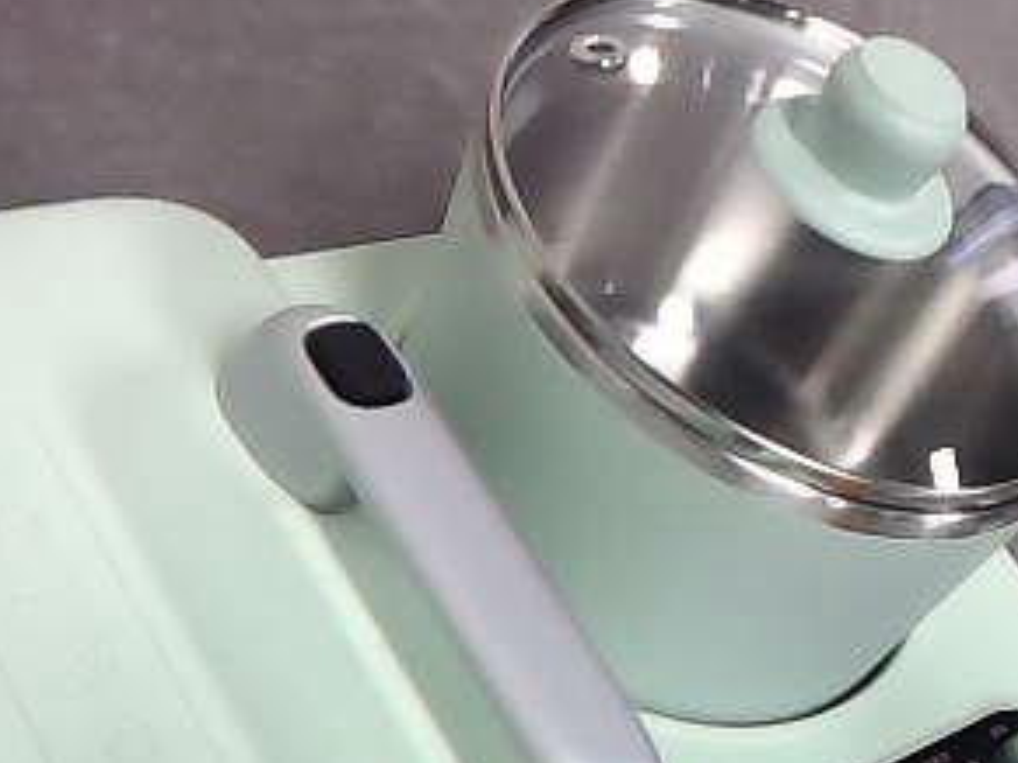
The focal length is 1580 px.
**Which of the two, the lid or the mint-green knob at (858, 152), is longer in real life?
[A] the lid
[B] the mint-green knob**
[A] the lid

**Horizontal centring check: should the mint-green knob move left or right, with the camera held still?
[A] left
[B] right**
[A] left

